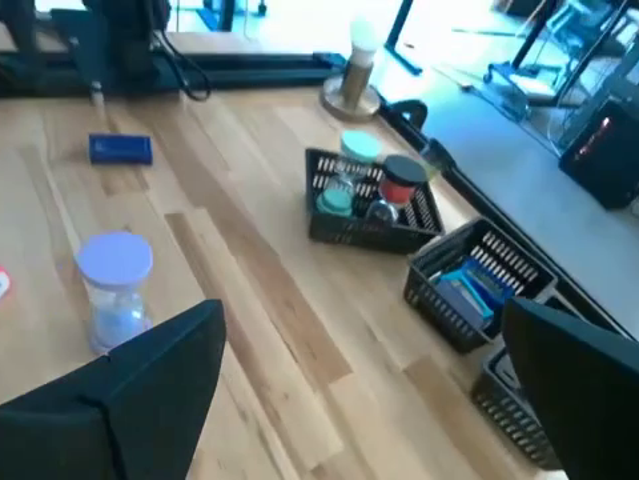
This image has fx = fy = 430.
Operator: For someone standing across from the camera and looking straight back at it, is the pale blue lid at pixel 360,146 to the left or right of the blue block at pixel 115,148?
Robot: left
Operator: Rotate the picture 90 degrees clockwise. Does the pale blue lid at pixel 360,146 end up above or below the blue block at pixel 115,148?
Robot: below
